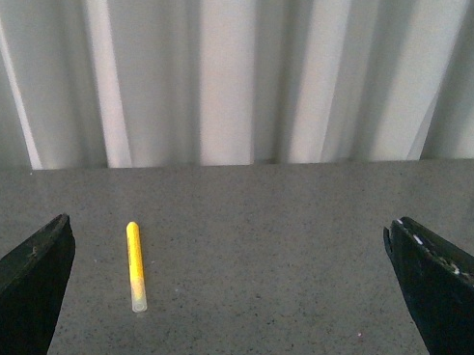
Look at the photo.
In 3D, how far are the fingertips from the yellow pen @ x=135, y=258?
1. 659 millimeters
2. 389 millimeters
2. 389 millimeters
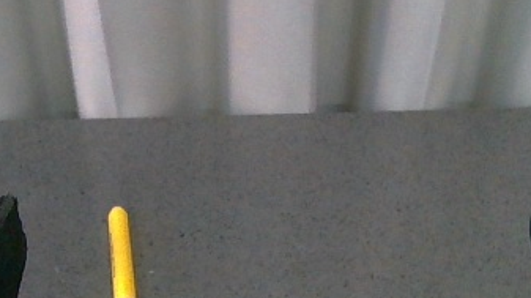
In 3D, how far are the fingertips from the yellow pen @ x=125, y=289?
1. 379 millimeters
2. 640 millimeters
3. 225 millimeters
1. 379 millimeters
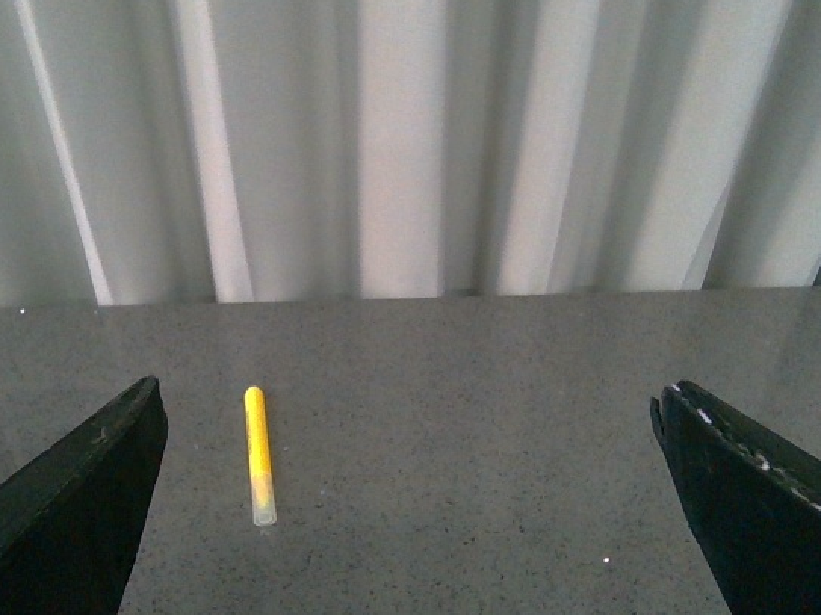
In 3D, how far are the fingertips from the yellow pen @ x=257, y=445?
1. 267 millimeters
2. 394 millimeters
2. 394 millimeters
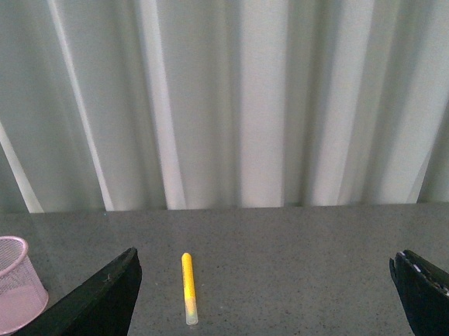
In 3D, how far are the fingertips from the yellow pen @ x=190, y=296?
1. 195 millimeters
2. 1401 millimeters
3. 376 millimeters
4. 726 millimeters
3. 376 millimeters
